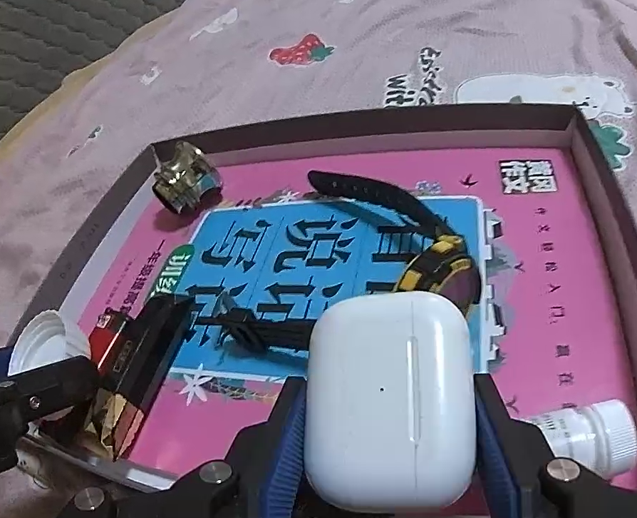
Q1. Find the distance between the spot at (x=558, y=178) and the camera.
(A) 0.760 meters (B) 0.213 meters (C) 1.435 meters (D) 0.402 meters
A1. B

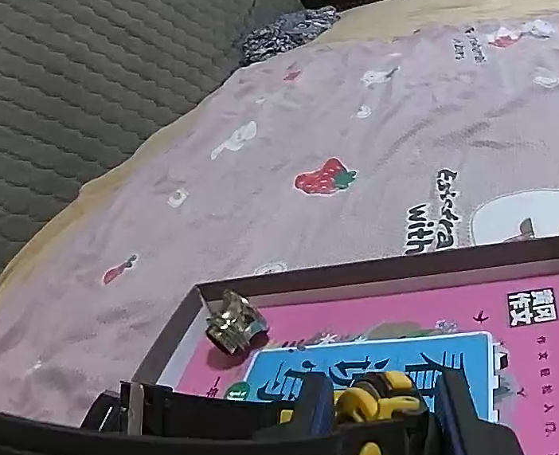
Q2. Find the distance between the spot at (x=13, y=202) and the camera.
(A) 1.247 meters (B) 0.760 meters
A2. B

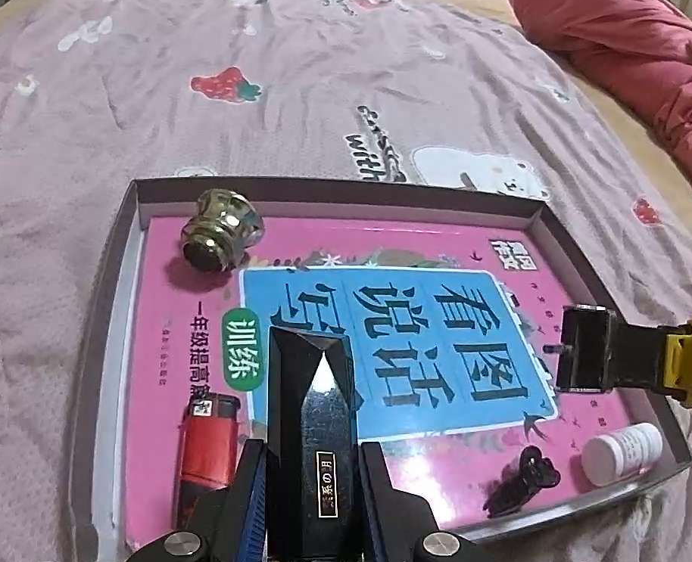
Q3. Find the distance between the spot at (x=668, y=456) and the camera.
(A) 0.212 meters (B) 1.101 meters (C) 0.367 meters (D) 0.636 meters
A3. A

